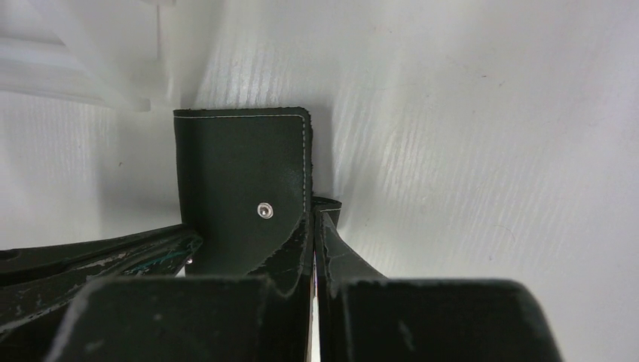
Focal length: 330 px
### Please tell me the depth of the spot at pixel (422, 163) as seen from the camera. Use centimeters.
around 17.5 cm

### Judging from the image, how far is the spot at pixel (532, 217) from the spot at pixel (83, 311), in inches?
around 8.0 in

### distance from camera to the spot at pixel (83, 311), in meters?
around 0.032 m

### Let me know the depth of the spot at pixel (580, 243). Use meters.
around 0.179 m

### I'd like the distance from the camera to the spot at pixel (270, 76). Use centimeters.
around 17.1 cm

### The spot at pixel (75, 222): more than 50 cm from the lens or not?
no

